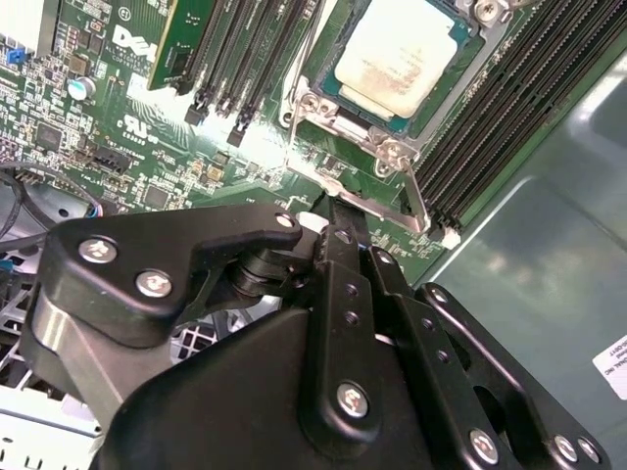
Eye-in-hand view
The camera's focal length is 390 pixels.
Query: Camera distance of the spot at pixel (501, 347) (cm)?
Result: ~10.5 centimeters
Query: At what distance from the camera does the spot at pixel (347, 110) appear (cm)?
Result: ~18.3 centimeters
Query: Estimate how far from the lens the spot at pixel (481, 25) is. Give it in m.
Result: ~0.164 meters
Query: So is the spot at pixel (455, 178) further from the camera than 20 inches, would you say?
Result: no
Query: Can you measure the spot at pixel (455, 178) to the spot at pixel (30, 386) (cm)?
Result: ~23.9 centimeters
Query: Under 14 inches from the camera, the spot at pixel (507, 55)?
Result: yes
